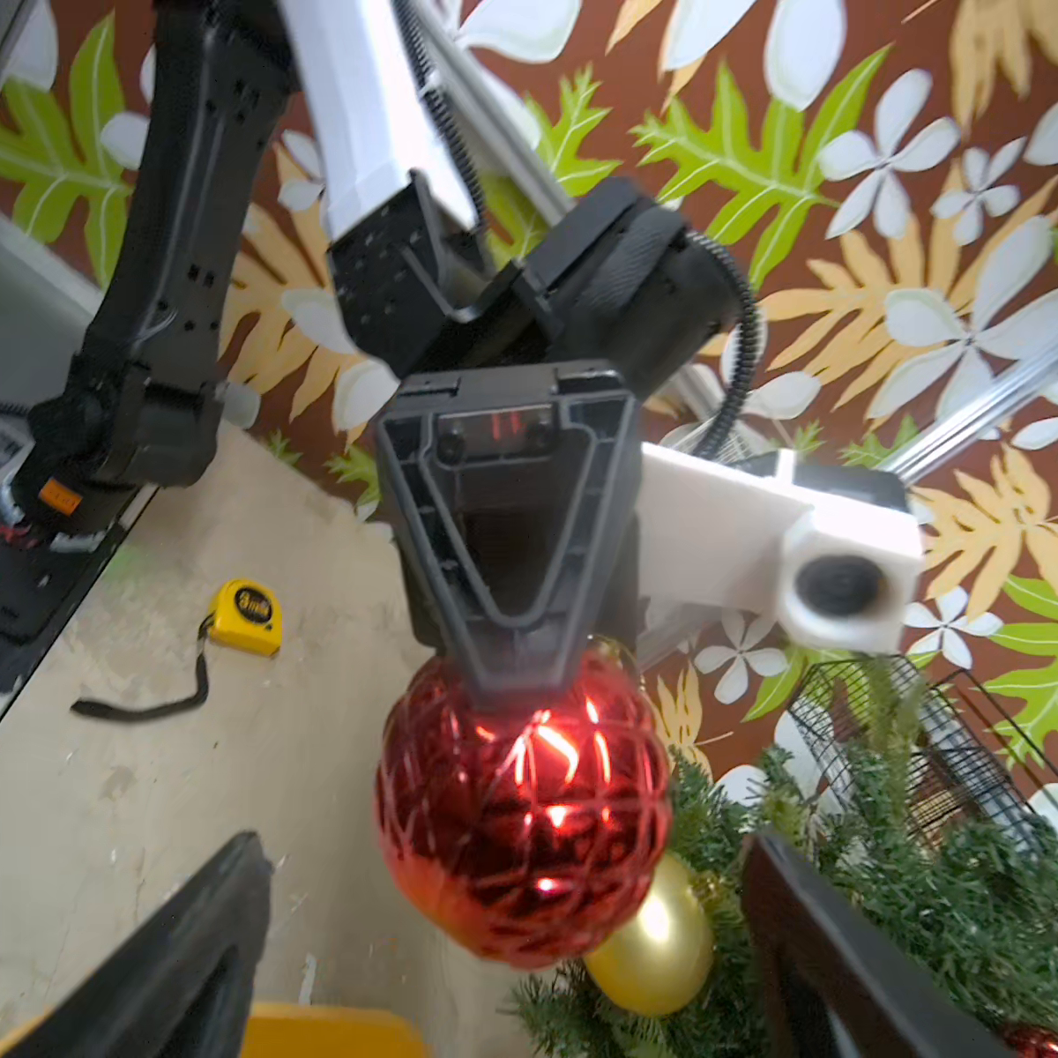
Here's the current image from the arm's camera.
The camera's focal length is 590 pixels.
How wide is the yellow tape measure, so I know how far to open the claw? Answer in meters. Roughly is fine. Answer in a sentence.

To grasp the yellow tape measure, the gripper must open about 0.06 metres.

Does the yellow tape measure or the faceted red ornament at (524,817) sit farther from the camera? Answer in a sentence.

Looking at the yellow tape measure and the faceted red ornament at (524,817), the one further back is the yellow tape measure.

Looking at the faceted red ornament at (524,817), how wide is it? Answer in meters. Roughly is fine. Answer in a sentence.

The width across the faceted red ornament at (524,817) works out to 0.05 metres.

